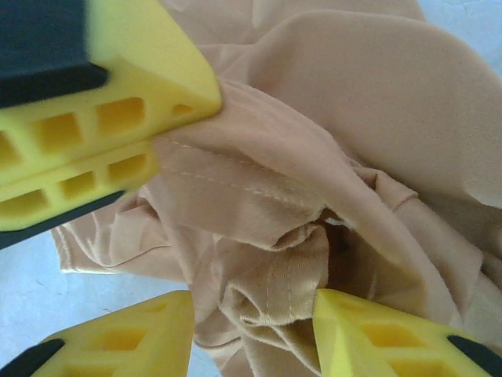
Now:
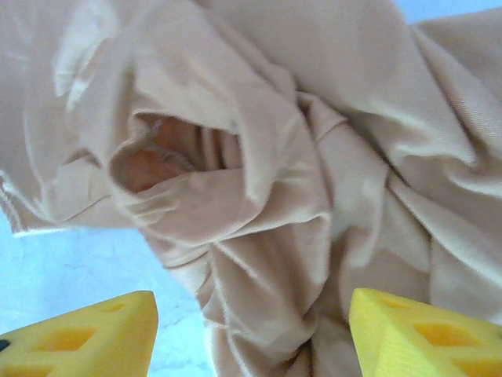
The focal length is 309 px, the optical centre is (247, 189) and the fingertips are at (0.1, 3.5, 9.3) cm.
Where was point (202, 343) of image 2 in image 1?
out of view
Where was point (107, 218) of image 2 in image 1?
[154, 268]
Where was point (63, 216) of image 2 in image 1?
[112, 261]
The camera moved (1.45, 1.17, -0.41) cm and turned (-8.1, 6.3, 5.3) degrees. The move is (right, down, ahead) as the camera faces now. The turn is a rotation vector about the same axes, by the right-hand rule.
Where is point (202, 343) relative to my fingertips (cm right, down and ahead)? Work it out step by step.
Same point in image 1: out of view, so can't triangulate
Estimated depth ≈ 19.7 cm
Right of the camera = (x − centre x) × depth / focal length = (202 − 247) × 19.7 / 309 = -2.9 cm
Down from the camera = (y − centre y) × depth / focal length = (343 − 189) × 19.7 / 309 = 9.8 cm
From the fingertips = (right, down, depth) − fingertips = (-2.9, 9.8, 19.7) − (0.1, 3.5, 9.3) = (-3.0, 6.3, 10.4) cm
Between the fingers? no
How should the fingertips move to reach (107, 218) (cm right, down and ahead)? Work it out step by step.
Same point in image 1: (154, 268)
Lens distortion: small
Without the rotation = (154, 268) rotated by (8.1, -6.3, -5.3) degrees = (125, 235)
Disparity in x = 125 − 107 = 18 px
Pixels from centre = 125 − 247 = -122 px
Depth = (focal length × move right − pixels from centre × move ahead) / disparity = (309 × 1.45 − (-122) × (-0.41)) / 18 = (448.05 − 50.02) / 18 = 398.03 / 18 = 22.1 cm
Right of the camera = (x − centre x) × depth / focal length = (107 − 247) × 22.1 / 309 = -10.0 cm
Down from the camera = (y − centre y) × depth / focal length = (218 − 189) × 22.1 / 309 = 2.1 cm
From the fingertips = (right, down, depth) − fingertips = (-10.0, 2.1, 22.1) − (0.1, 3.5, 9.3) = (-10.1, -1.4, 12.8) cm
Between the fingers? no
